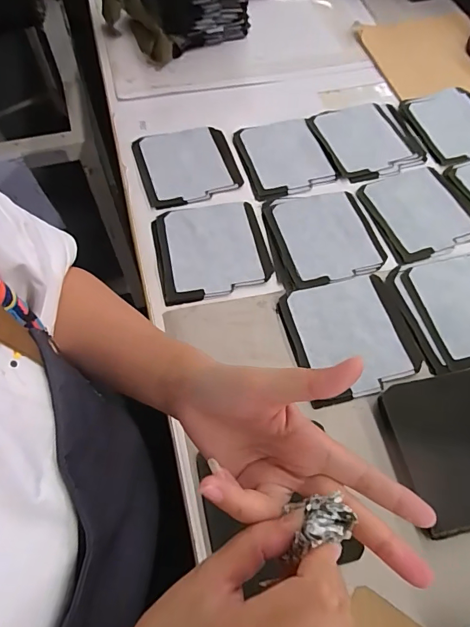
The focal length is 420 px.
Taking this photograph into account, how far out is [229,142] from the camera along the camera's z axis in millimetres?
632

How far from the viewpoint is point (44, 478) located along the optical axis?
9.94 inches

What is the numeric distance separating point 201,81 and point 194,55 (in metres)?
0.08

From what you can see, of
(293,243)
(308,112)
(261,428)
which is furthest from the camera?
(308,112)

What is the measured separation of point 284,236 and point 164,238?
6.00 inches

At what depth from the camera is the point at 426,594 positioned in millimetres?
355

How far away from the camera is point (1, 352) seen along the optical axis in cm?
25.5

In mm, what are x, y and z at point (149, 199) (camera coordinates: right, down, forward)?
(-114, -149, 563)

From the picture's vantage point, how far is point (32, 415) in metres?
0.26

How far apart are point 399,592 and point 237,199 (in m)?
0.47

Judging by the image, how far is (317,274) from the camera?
0.51 metres

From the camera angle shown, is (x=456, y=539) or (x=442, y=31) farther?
(x=442, y=31)

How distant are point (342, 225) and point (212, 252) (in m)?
0.18

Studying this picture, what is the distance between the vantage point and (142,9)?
2.318 ft

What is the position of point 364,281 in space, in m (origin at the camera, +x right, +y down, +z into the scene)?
(0.155, -0.037, 0.511)

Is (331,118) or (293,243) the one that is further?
(331,118)

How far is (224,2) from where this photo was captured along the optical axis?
68.9 centimetres

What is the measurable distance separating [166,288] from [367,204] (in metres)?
0.30

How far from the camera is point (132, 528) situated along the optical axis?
0.34 m

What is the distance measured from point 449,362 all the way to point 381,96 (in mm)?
447

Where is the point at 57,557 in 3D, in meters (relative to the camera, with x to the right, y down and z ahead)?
(-0.105, 0.144, 0.243)

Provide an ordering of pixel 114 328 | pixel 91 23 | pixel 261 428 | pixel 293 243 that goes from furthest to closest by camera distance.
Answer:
1. pixel 91 23
2. pixel 293 243
3. pixel 114 328
4. pixel 261 428

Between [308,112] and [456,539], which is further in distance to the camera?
[308,112]
